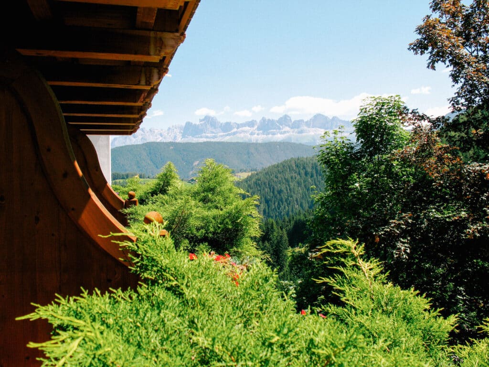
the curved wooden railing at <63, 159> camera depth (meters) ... 2.53
